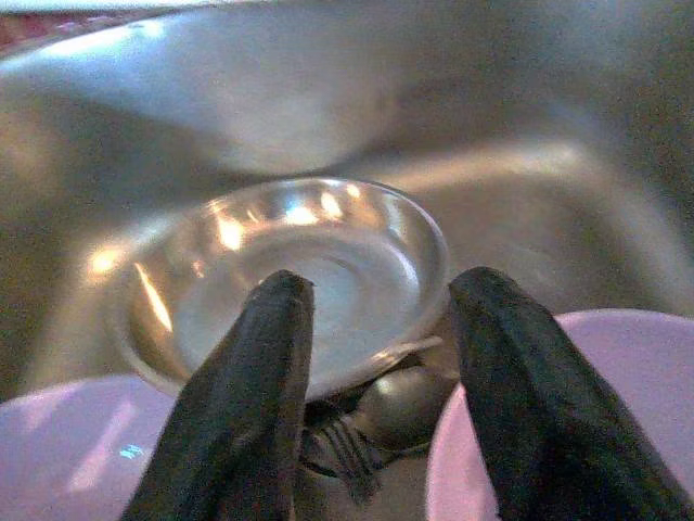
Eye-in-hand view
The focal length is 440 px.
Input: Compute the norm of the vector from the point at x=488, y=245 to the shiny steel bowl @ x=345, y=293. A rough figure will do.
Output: Around 10 cm, point to point.
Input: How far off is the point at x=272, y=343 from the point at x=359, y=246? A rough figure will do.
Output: About 22 cm apart.
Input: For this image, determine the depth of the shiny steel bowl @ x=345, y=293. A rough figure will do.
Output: Roughly 26 cm.
